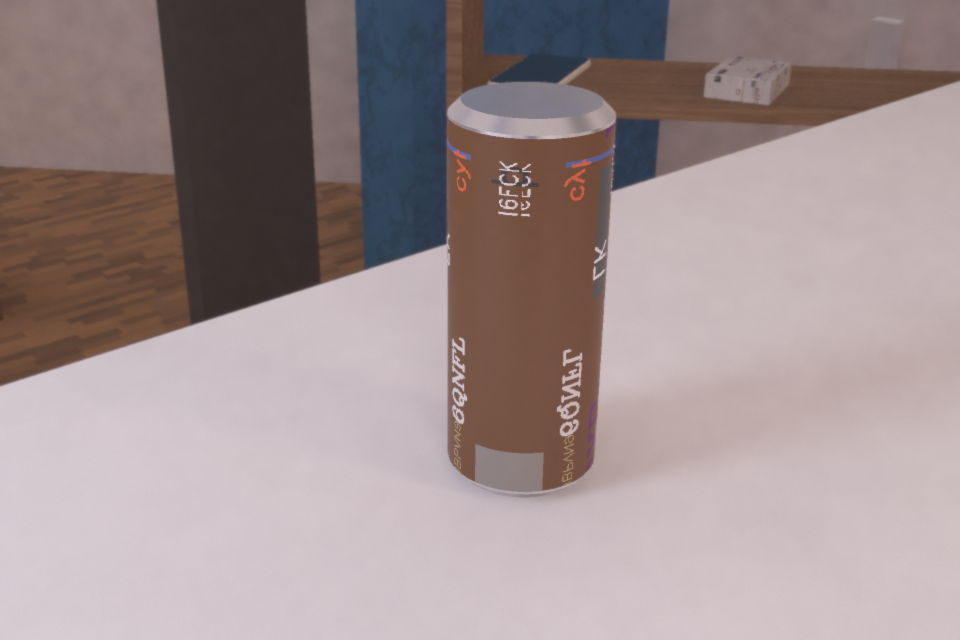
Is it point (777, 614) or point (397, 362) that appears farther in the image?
point (397, 362)

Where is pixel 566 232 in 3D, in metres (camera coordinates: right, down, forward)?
(0.027, -0.027, 0.357)

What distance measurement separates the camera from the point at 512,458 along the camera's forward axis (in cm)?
39.0

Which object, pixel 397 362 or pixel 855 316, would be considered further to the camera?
pixel 855 316

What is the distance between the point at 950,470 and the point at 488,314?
18.4 cm

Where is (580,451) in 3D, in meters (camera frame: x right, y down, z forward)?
(0.035, 0.045, 0.398)

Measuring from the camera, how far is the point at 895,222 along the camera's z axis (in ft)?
2.134

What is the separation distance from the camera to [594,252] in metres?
0.368

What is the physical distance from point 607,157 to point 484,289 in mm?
56

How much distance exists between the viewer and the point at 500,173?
34.8 centimetres

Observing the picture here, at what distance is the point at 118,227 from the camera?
2.609 m

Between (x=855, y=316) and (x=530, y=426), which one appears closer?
(x=530, y=426)

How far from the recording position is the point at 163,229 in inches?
102.39

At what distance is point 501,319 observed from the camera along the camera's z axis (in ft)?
1.210

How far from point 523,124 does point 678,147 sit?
249.7 cm

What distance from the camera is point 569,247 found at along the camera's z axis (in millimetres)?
360

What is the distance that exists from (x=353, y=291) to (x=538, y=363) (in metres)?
0.201

